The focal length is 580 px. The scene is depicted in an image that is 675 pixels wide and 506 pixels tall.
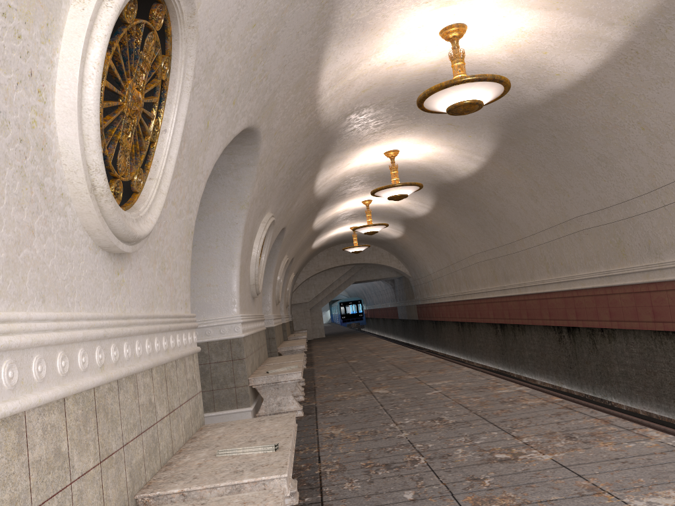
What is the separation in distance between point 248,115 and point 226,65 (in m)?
1.07

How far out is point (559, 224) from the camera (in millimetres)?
10445

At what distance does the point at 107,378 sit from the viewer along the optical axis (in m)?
2.11

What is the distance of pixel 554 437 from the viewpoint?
4315 millimetres

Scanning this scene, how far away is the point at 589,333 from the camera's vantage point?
410 inches

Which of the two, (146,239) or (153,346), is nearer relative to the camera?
(146,239)

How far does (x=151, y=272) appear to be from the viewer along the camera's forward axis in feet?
9.71

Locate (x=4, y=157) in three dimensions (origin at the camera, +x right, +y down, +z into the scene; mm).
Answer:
(-871, -251, 1531)

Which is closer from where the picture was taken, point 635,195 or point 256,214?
point 256,214

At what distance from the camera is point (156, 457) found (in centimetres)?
269

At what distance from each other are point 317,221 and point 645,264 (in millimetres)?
8932

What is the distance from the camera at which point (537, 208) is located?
10904 mm

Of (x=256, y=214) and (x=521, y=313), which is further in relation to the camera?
(x=521, y=313)

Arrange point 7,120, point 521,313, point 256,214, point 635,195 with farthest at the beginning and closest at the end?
point 521,313 > point 635,195 > point 256,214 > point 7,120

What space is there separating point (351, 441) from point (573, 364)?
7610 millimetres

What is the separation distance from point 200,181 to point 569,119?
5903mm

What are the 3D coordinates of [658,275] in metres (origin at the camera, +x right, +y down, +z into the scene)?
(4.39, 0.30, 8.00)

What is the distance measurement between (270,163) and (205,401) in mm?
2768

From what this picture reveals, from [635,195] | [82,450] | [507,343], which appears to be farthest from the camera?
[507,343]

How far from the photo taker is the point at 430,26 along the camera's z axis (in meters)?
6.19

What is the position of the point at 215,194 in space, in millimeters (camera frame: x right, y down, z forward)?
(-1309, -631, 6256)

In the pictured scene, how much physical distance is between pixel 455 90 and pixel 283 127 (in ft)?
5.97

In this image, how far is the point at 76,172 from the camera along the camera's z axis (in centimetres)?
190
